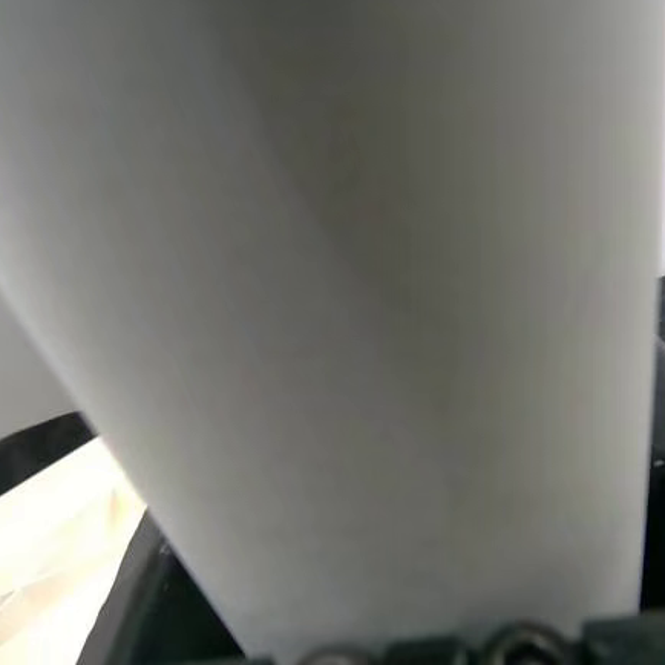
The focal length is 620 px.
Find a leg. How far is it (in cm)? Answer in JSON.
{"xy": [336, 265], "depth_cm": 4.8}
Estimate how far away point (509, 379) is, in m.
0.054
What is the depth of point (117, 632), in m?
0.063
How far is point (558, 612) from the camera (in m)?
0.067
